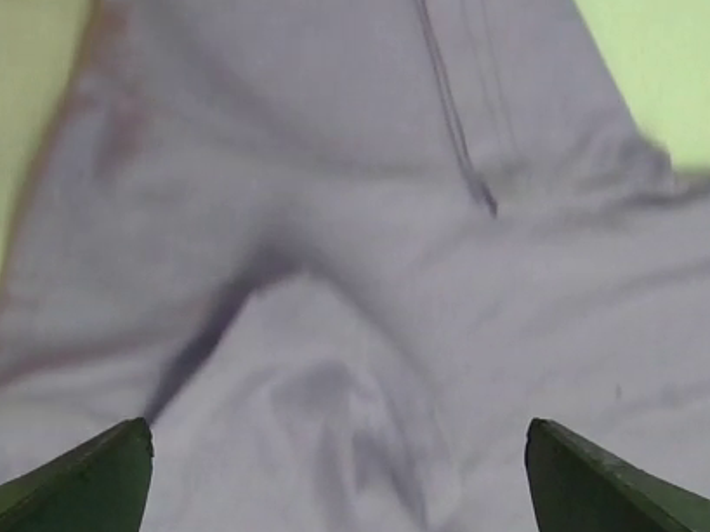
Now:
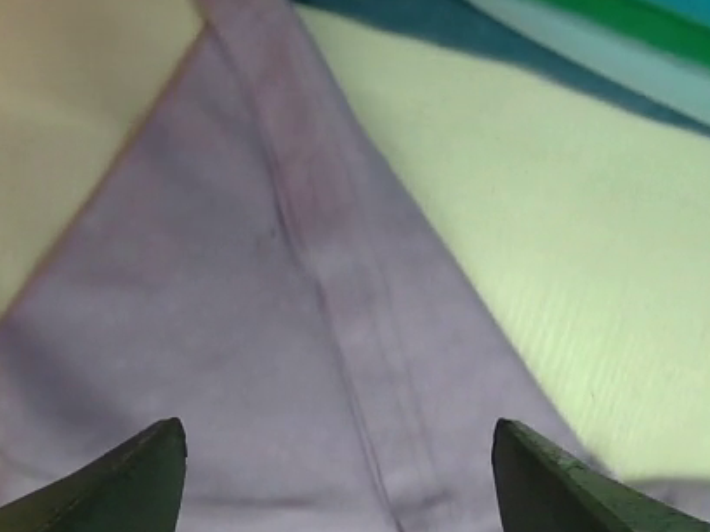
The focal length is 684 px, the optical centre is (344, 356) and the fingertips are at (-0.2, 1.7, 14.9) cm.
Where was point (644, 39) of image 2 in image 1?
out of view
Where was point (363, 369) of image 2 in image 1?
[449, 35]
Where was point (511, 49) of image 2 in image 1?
out of view
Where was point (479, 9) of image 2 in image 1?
out of view
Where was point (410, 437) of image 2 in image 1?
[491, 107]
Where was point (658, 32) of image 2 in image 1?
out of view
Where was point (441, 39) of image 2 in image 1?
out of view
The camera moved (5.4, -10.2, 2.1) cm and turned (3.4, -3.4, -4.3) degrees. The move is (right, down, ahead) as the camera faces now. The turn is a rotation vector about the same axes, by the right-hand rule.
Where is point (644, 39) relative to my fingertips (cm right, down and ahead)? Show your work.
Same point in image 1: out of view, so can't triangulate
Depth ≈ 15.9 cm
Right of the camera ≈ 7.1 cm
Down from the camera ≈ -7.5 cm
Offset = (right, down, depth) − fingertips = (7.1, -7.5, 15.9) − (-0.2, 1.7, 14.9) = (7.3, -9.2, 1.0) cm
Between the fingers? no
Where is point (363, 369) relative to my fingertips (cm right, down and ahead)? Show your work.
Same point in image 1: (449, 35)
Lens distortion: small
With the camera's turn undone = (449, 35) rotated by (-3.4, 3.4, 4.3) degrees = (510, 90)
Disparity in y = 90 − 369 = -279 px
Pixels from centre = 90 − 356 = -266 px
Depth = (focal length × move down − pixels from centre × move ahead) / disparity = (684 × (-10.2) − (-266) × 2.1) / (-279) = (-6976.8 − (-558.6)) / (-279) = -6418.2 / (-279) = 23.0 cm
Right of the camera = (x − centre x) × depth / focal length = (363 − 344) × 23.0 / 684 = 0.6 cm
Down from the camera = (y − centre y) × depth / focal length = (369 − 356) × 23.0 / 684 = 0.4 cm
Offset = (right, down, depth) − fingertips = (0.6, 0.4, 23.0) − (-0.2, 1.7, 14.9) = (0.8, -1.3, 8.1) cm
Between the fingers? no
